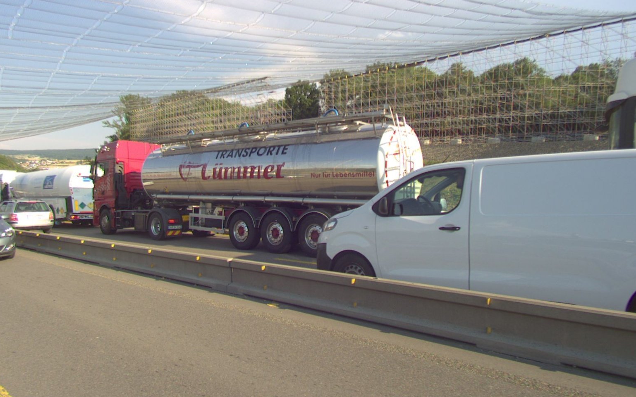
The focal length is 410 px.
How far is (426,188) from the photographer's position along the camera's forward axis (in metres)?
5.26

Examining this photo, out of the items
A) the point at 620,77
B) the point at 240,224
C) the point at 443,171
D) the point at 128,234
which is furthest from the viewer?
the point at 128,234

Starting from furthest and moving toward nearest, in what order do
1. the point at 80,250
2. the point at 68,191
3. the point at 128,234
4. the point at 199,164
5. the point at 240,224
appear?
the point at 68,191
the point at 128,234
the point at 199,164
the point at 240,224
the point at 80,250

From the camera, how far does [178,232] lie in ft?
46.2

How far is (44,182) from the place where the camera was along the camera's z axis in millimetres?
21380

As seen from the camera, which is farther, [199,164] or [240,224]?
[199,164]

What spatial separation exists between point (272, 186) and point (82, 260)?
16.4ft

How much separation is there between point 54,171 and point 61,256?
14.2 metres

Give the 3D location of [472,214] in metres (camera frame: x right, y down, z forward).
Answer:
(1.70, 0.17, 4.73)

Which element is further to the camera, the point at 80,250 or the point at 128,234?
the point at 128,234

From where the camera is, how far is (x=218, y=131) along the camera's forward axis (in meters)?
12.4

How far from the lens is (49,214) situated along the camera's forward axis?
631 inches

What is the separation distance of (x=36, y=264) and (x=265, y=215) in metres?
5.71

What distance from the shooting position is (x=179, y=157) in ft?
44.7

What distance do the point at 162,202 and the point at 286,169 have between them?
20.8ft

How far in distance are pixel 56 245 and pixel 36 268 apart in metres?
2.32

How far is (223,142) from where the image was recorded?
13.0m

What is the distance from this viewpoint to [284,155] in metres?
10.7

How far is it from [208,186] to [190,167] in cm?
105

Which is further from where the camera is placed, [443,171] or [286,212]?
[286,212]

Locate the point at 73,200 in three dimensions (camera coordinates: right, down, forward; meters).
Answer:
(-12.08, 0.11, 19.51)

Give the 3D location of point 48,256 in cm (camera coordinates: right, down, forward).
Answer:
(-709, 149, 1032)

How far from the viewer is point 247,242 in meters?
11.3
